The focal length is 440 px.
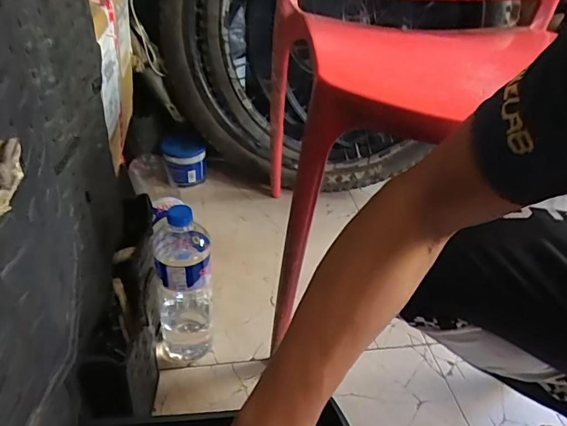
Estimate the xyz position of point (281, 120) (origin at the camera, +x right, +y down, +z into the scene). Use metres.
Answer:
(-0.005, -0.187, 0.899)

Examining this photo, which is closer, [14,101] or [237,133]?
[14,101]

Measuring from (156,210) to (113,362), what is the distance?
0.415 meters

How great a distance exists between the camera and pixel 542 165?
0.930ft

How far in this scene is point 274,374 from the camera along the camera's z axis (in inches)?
13.20

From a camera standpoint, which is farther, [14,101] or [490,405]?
[490,405]

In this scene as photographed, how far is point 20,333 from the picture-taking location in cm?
16.5

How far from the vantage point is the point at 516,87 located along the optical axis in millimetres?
298

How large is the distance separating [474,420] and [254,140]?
692 mm

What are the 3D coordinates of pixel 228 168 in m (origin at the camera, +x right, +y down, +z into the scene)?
(-0.139, -0.111, 1.100)

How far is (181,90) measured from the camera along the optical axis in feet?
3.212

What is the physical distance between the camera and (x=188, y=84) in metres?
0.965

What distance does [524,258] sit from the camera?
1.523 ft

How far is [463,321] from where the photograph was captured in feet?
1.580

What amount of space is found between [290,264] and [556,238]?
28.5cm

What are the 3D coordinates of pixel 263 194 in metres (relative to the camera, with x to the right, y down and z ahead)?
(-0.049, -0.045, 1.059)

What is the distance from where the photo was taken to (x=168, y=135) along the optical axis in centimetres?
104.3

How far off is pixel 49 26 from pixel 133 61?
57.1 centimetres

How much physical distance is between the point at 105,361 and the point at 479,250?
40.8 centimetres

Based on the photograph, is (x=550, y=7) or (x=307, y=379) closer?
(x=307, y=379)

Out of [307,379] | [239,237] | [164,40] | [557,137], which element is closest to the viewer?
[557,137]

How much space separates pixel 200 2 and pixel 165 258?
1.929 ft

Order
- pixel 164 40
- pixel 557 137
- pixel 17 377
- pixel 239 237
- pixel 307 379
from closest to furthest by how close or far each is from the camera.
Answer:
1. pixel 17 377
2. pixel 557 137
3. pixel 307 379
4. pixel 239 237
5. pixel 164 40
